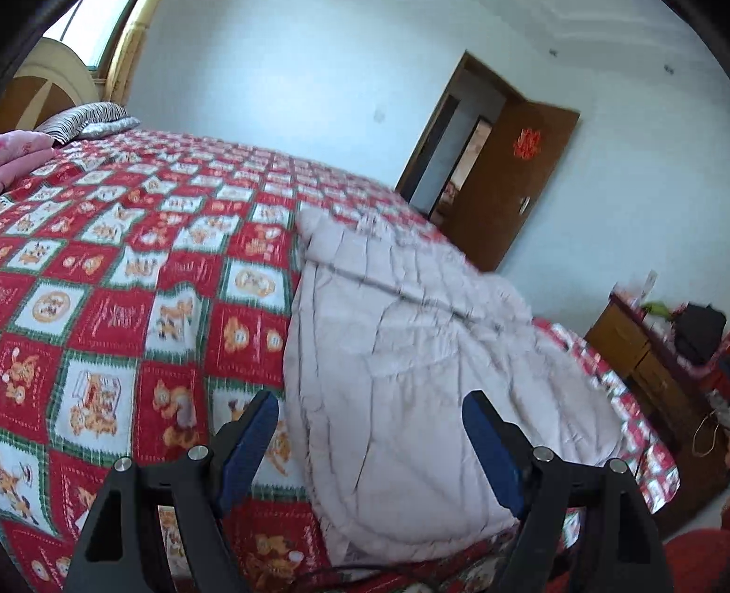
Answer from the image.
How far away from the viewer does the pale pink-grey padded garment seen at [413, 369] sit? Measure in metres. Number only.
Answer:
0.275
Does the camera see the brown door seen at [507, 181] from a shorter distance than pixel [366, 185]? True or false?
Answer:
false
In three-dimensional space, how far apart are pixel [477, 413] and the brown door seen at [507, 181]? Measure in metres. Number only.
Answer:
2.802
